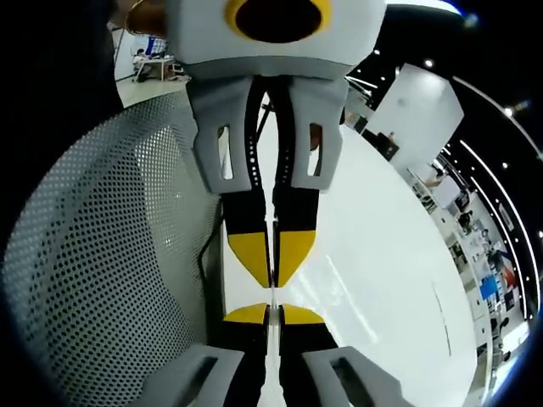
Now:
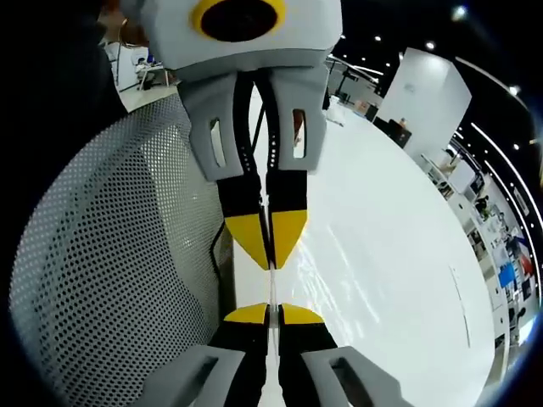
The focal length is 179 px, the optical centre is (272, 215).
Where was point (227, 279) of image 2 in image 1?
[215, 282]
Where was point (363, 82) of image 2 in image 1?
[355, 94]
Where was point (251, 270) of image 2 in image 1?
[240, 275]
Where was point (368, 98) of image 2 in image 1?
[359, 110]
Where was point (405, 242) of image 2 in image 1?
[391, 252]
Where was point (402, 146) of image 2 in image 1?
[389, 159]
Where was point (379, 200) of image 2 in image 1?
[366, 210]
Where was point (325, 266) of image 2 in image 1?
[314, 273]
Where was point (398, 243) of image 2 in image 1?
[384, 253]
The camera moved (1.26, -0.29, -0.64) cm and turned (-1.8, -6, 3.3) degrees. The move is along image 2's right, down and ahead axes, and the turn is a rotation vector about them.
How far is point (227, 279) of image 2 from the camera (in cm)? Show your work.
Match in image 1: (215, 282)
Lens distortion: too large to triangulate
Depth by eye: about 19.0 cm
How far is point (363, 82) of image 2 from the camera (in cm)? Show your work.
Match in image 1: (355, 94)
Lens distortion: too large to triangulate
Depth by eye: about 362.8 cm
